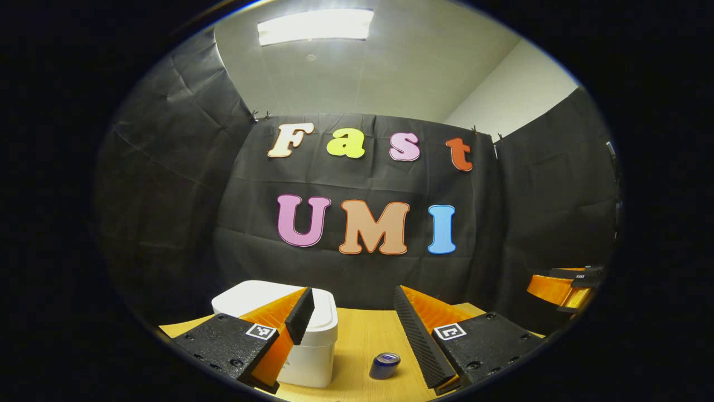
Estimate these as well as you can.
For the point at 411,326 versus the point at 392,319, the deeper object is the point at 392,319.
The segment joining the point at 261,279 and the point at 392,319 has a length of 71.1 cm.
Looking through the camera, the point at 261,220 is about 85.1 cm away.
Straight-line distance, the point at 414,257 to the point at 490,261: 41.2 cm.
